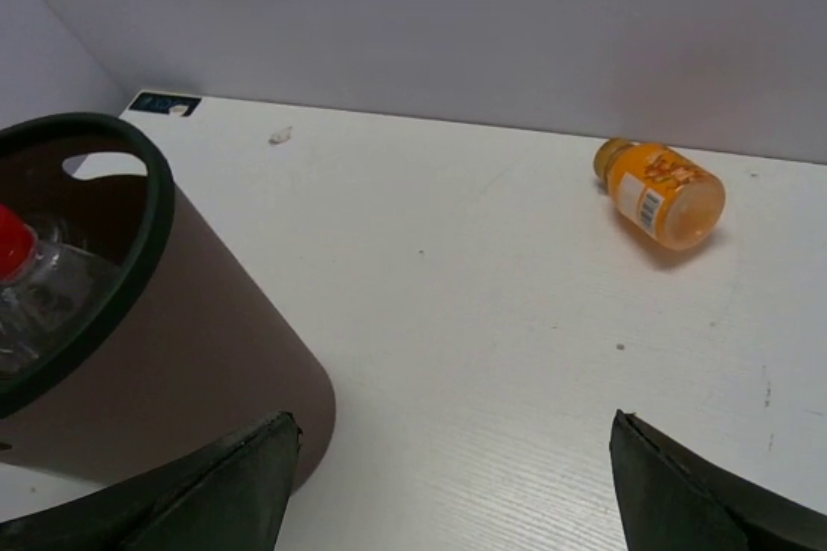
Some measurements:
Q1. With only the camera's flash lighting them and equally reflective surfaces, which should I tell someone will look brighter, the red cap located at x=18, y=241 or the orange bottle located at x=662, y=191?
A1. the red cap

Q2. After rotating the frame by 180°, which direction from the red cap located at x=18, y=241, right or left, would you look to find the orange bottle located at x=662, y=191?
A2. left

Q3. If this scene were split into depth-ordered layers for compositing, would the layer for the orange bottle located at x=662, y=191 sit below the layer for the red cap located at x=18, y=241?
A3. yes

Q4. To drag the red cap located at x=18, y=241 away from the orange bottle located at x=662, y=191, should I pull it leftward in the picture?
A4. yes

Q5. To spot the bin located at x=184, y=356 near the beginning of an edge-to-edge sweep of the photo, should the sweep begin at the left or right edge?
A5. left

